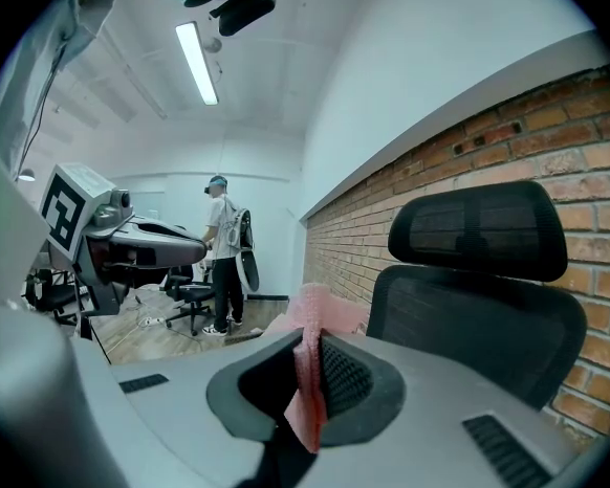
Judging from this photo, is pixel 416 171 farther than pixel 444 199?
Yes

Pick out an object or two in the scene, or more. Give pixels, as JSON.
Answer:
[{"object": "pink cloth", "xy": [309, 330]}]

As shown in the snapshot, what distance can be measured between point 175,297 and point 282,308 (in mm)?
1463

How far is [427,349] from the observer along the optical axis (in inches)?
10.06

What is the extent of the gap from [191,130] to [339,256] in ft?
11.428

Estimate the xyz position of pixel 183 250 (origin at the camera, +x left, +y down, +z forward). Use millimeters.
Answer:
(126, 6, 141)

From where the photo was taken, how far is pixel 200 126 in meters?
2.288

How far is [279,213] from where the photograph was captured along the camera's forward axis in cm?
263.7

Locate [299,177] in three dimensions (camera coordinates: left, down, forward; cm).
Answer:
(10.5, -117.7, 267.4)

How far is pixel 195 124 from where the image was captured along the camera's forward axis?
226.0cm

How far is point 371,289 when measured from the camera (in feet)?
2.435

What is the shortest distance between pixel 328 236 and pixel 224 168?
7.388 ft

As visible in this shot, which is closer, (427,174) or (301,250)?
(427,174)

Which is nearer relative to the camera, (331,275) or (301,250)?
(331,275)

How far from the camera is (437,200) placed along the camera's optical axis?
0.280 meters

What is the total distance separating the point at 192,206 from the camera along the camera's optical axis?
93.90 inches

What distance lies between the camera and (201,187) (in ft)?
7.864

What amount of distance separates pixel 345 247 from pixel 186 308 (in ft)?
6.681
